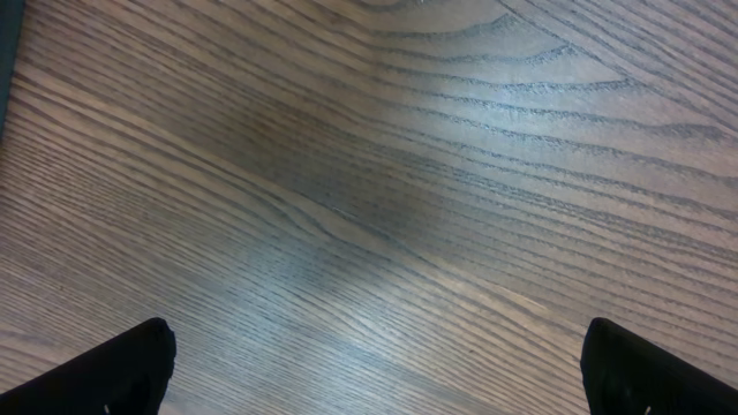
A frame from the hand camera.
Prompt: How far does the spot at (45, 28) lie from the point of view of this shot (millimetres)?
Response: 181

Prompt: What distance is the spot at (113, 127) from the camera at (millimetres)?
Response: 193

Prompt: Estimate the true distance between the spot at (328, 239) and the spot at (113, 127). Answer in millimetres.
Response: 126

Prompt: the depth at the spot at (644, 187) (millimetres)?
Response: 188

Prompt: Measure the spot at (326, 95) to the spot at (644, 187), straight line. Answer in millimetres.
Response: 166

